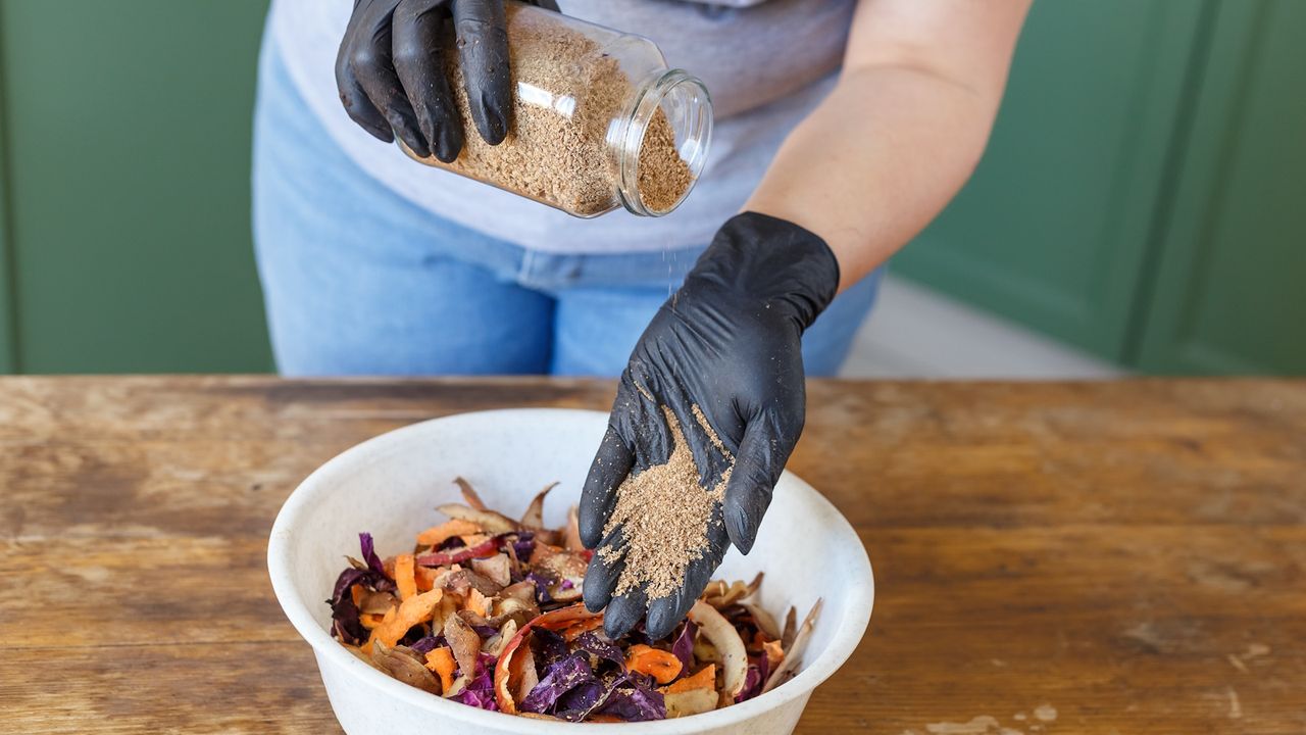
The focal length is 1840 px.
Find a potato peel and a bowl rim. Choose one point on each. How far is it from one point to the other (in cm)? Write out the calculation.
Potato peel: at (722, 646), depth ≈ 90.6 cm
Bowl rim: at (560, 727), depth ≈ 77.8 cm
Offset in the image plane ≈ 7.5 cm
Depth offset = 90.6 − 77.8 = 12.8 cm
Total distance = √(offset in the image plane² + depth offset²) = √(7.5² + 12.8²) = 14.8 cm
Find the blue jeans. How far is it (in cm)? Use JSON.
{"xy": [442, 275], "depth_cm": 125.6}
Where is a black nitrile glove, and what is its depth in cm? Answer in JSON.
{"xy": [725, 385], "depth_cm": 90.0}
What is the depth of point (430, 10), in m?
0.88
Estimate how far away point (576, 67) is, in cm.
87.3
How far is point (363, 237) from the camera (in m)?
1.26
